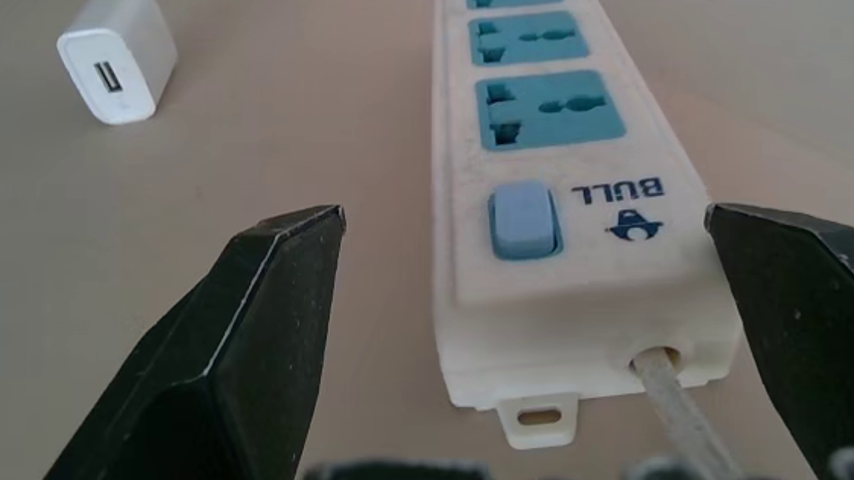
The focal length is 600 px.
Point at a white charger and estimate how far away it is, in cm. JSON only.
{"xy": [116, 56], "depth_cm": 21.3}
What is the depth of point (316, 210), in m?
0.09
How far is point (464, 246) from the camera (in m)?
0.11
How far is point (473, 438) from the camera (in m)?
0.12
